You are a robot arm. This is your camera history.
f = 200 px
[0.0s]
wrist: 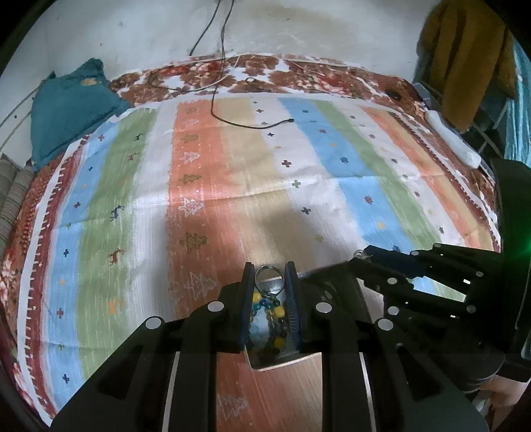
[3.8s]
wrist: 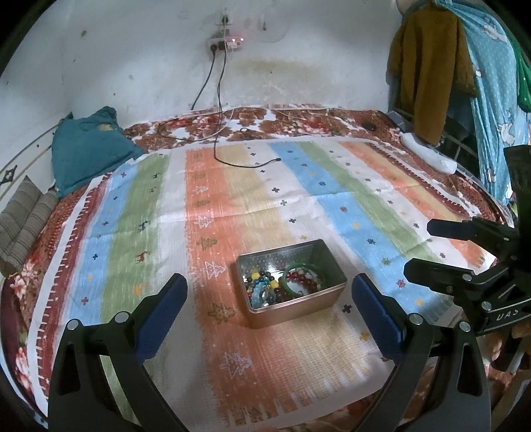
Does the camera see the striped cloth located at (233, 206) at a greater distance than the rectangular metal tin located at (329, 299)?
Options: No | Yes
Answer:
Yes
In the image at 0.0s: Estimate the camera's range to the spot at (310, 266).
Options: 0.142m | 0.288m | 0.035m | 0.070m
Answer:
0.288m
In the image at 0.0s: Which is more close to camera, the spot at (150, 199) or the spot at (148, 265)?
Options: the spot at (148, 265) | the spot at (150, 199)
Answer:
the spot at (148, 265)
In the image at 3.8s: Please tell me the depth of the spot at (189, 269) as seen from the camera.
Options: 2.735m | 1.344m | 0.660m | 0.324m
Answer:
0.324m
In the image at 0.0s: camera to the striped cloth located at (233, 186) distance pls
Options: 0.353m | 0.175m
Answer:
0.353m
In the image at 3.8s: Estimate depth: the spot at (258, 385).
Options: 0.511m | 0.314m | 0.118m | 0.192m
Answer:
0.192m
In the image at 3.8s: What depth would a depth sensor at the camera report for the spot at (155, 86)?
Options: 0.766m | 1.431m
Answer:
0.766m
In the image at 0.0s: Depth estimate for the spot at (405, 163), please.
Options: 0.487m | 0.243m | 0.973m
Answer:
0.487m
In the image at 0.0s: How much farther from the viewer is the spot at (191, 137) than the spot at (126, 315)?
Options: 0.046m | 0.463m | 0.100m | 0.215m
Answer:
0.215m
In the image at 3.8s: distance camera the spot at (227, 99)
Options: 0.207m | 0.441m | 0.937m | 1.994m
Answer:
0.937m
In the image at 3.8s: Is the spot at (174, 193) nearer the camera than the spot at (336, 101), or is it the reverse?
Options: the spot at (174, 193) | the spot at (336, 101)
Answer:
the spot at (174, 193)
